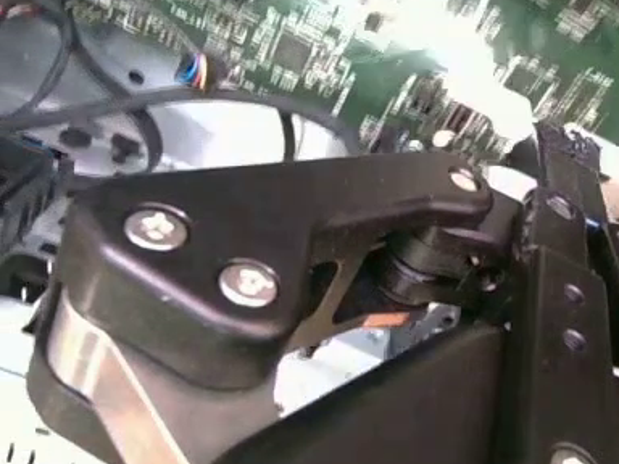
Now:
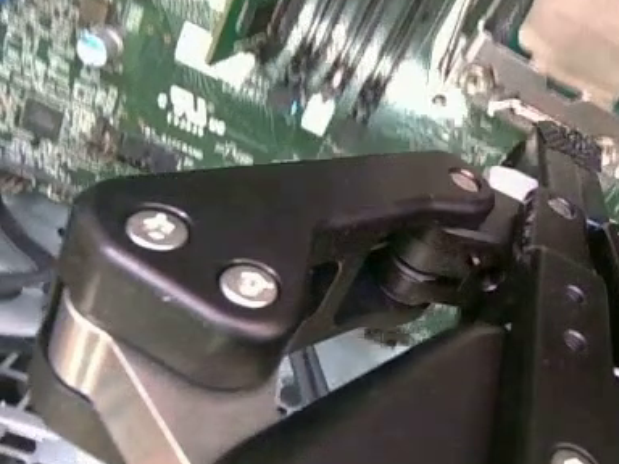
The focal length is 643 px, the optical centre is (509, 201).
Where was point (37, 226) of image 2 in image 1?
[111, 64]
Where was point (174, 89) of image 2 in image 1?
out of view
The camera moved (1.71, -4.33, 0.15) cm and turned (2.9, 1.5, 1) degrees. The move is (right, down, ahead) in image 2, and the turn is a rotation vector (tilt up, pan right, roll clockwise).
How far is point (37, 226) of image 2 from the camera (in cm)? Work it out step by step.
Same point in image 1: (111, 64)
Lens distortion: too large to triangulate
Depth by eye ≈ 22.3 cm
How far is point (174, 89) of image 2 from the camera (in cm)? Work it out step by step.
Same point in image 1: out of view, so can't triangulate
Depth by eye ≈ 18.9 cm
